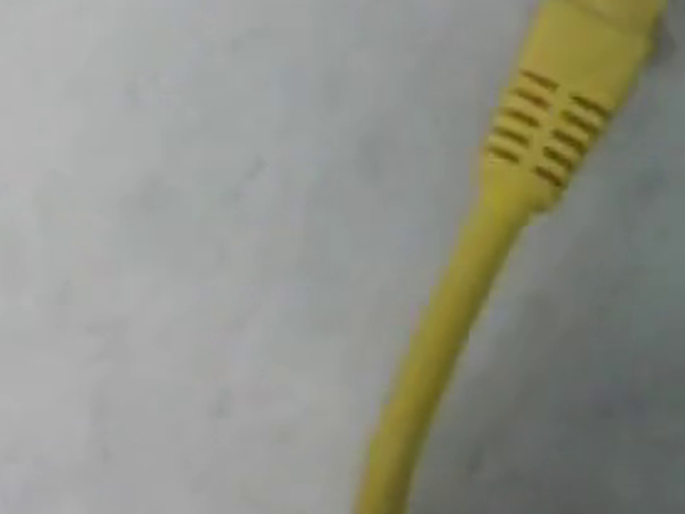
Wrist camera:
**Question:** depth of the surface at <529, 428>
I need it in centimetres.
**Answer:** 13.6 cm, roughly.

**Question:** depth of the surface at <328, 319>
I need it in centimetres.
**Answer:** 13.8 cm, roughly.

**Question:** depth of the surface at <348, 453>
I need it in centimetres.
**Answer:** 13.8 cm, roughly.

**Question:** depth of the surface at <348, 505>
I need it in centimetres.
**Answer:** 13.7 cm, roughly.

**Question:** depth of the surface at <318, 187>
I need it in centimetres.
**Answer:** 13.9 cm, roughly.

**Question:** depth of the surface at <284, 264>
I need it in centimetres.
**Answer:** 13.9 cm, roughly.

